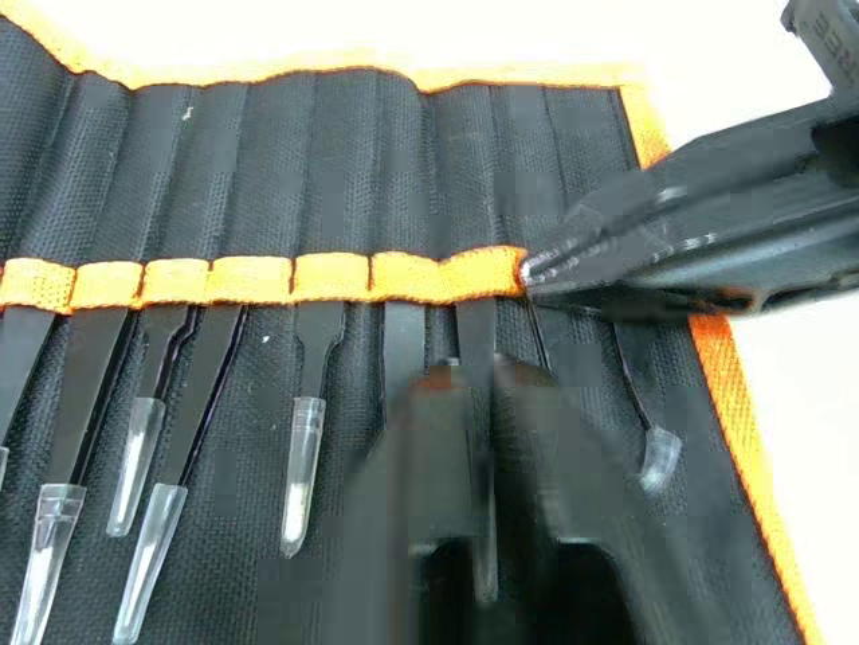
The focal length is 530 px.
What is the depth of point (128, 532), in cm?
9.6
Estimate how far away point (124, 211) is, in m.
0.12
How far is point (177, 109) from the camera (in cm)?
14.1
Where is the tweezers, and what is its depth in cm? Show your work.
Location: (168, 325)
Opposite edges: (115, 535), (172, 305)
Apparent size = √((172 − 115)² + (535 − 305)²) = 237 px
True size ≈ 4.6 cm
Depth = focal length × true size / apparent size = 530 × 4.6 / 237 = 10.3 cm
